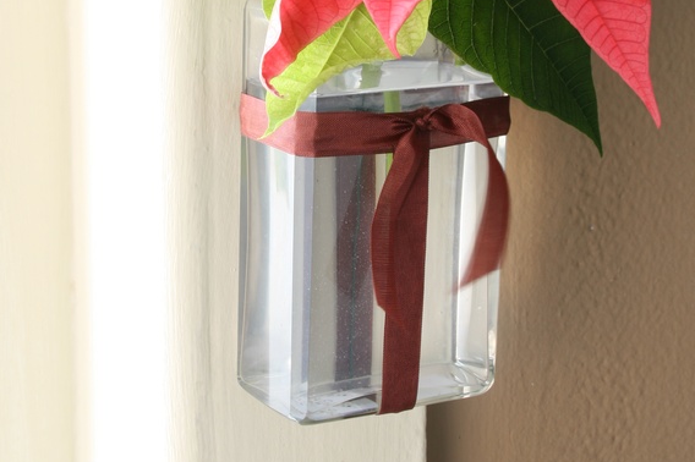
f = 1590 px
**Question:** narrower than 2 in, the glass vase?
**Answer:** no

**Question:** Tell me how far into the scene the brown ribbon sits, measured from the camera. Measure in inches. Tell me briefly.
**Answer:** Around 22.5 in.

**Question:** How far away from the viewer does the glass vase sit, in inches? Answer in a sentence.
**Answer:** It's 22.7 in away.

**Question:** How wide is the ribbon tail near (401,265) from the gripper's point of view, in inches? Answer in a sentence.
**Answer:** It measures about 0.7 in.

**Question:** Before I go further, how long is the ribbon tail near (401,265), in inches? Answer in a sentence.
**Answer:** My estimate is 4.0 in.

